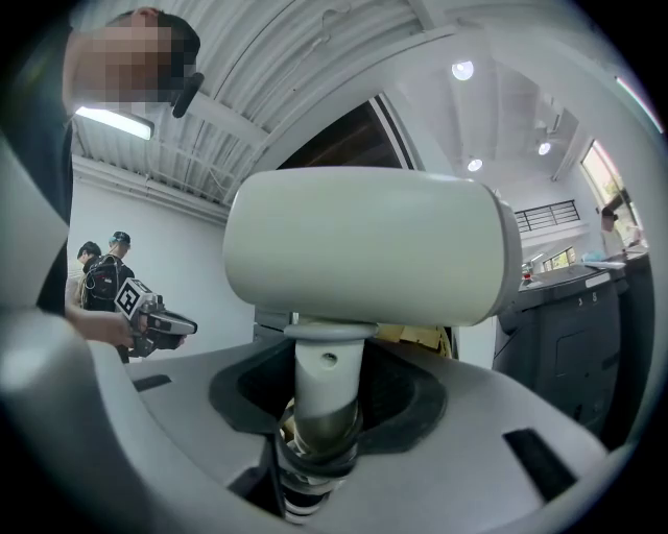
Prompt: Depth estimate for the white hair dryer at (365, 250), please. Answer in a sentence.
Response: The distance from the camera to the white hair dryer at (365, 250) is 0.06 m.

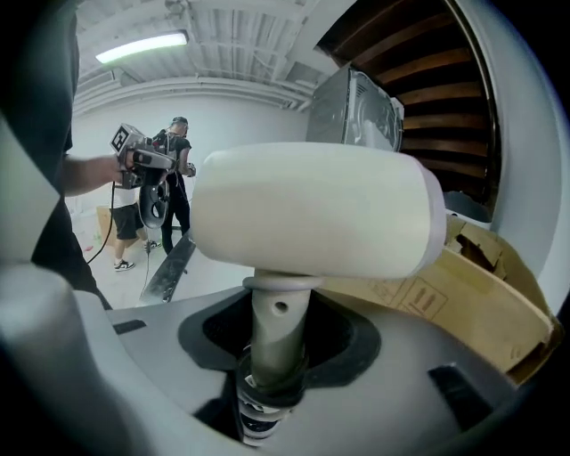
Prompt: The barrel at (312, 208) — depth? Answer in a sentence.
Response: The distance from the camera to the barrel at (312, 208) is 0.06 m.

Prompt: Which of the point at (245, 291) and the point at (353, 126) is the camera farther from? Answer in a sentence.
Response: Of the point at (245, 291) and the point at (353, 126), the camera is farther from the point at (353, 126).

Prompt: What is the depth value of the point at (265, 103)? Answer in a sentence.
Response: The scene depth at the point at (265, 103) is 1.89 m.

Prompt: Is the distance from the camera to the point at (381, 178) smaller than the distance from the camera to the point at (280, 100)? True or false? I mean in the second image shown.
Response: True.

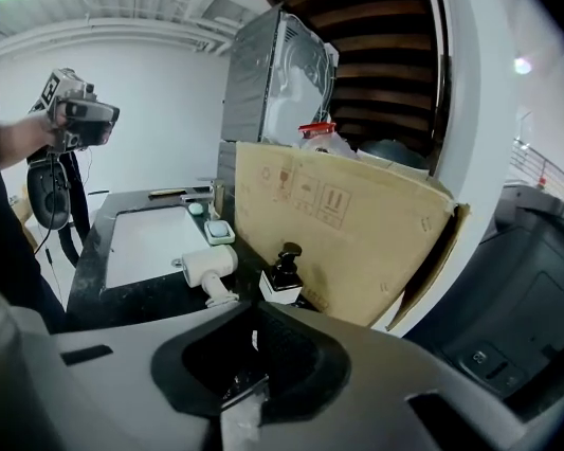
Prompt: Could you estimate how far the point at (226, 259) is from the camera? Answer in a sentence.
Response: Looking through the camera, the point at (226, 259) is about 0.34 m away.

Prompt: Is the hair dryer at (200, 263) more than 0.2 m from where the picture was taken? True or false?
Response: True.

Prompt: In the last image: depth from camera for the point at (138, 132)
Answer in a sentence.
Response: The z-distance from the camera to the point at (138, 132) is 1.40 m.

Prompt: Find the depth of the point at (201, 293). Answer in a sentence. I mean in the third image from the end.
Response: The point at (201, 293) sits 1.87 m from the camera.

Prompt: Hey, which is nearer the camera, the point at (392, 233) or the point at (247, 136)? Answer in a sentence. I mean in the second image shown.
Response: Between the point at (392, 233) and the point at (247, 136), the one more in the foreground is the point at (392, 233).

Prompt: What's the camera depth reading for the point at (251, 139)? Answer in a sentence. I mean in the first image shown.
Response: The distance from the camera to the point at (251, 139) comes out to 1.21 m.

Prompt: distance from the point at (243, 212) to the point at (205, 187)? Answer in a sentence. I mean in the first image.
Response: A straight line from the point at (243, 212) to the point at (205, 187) would be 2.90 m long.

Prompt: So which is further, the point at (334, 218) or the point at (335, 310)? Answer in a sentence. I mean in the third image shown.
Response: Between the point at (335, 310) and the point at (334, 218), the one that lies farther from the camera is the point at (335, 310).

